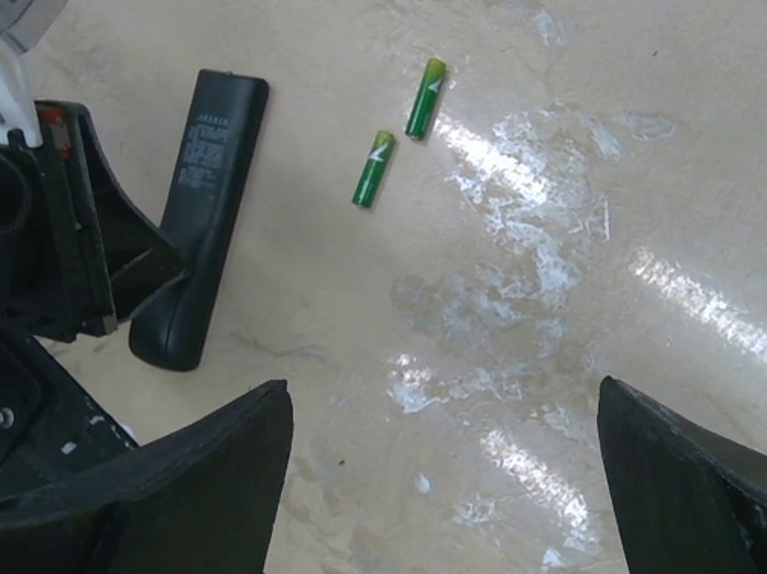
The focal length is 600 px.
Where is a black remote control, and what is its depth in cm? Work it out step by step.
Pixel: (167, 334)
Edge pixels: (159, 367), (235, 74)
Size in pixels = √((235 - 159)² + (367 - 74)²) = 303 px
Actual size ≈ 18.1 cm
Distance = focal length · actual size / size in pixels = 600 · 18.1 / 303 = 35.8 cm
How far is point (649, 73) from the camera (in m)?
0.300
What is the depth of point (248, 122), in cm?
35.2
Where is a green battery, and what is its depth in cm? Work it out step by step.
Pixel: (424, 107)
Edge pixels: (413, 139), (440, 60)
Size in pixels = √((440 - 413)² + (139 - 60)²) = 83 px
Actual size ≈ 4.6 cm
Distance = focal length · actual size / size in pixels = 600 · 4.6 / 83 = 33.3 cm
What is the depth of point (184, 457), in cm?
9.3
